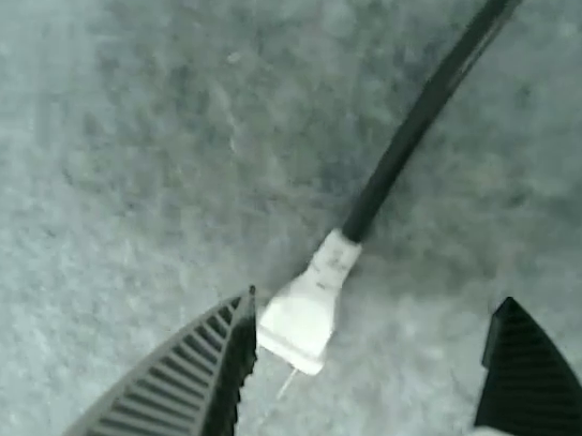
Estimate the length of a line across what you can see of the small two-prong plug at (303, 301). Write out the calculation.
Real span ~ 3.5 cm
Edge pixels: (284, 359), (323, 242)
Span in the image = sqrt((323 - 284)**2 + (359 - 242)**2) = 123 px
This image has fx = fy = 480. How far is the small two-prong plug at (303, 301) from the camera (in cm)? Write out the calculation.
Depth = focal length * real span / span in the image = 480 * 3.5 / 123 = 13.7 cm
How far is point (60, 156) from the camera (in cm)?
15.5
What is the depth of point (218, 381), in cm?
9.4
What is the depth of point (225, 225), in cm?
14.6
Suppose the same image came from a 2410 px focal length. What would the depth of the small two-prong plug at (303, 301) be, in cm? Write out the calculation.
Depth = focal length * real span / span in the image = 2410 * 3.5 / 123 = 68.6 cm
